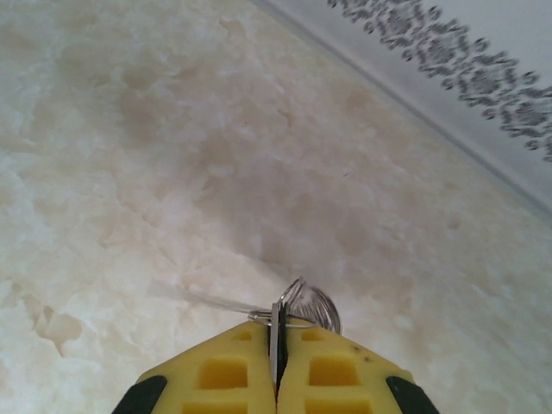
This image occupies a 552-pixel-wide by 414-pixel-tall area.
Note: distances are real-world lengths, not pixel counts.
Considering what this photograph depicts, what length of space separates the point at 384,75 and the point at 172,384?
470 mm

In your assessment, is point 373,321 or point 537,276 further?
point 537,276

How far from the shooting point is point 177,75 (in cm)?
40.3

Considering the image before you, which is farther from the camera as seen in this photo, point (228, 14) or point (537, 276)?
point (228, 14)

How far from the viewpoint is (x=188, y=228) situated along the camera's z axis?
0.333 metres

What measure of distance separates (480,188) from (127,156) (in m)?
0.406

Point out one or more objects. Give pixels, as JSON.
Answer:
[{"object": "small wire ring", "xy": [312, 302]}, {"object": "keyring", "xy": [277, 326]}]

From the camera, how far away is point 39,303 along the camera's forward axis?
288 millimetres

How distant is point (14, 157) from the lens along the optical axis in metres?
0.335

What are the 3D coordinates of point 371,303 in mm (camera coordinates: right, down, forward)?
(93, 90, 331)

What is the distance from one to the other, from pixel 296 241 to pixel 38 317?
0.779 feet

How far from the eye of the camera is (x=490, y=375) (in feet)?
1.051

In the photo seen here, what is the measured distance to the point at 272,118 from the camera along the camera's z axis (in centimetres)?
39.9

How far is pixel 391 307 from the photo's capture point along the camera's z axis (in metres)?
0.332

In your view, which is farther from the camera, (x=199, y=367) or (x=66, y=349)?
(x=66, y=349)

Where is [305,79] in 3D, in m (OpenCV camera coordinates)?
(0.037, -0.166, 0.429)

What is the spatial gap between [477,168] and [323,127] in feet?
0.649

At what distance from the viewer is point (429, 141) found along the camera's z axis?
42.0 cm
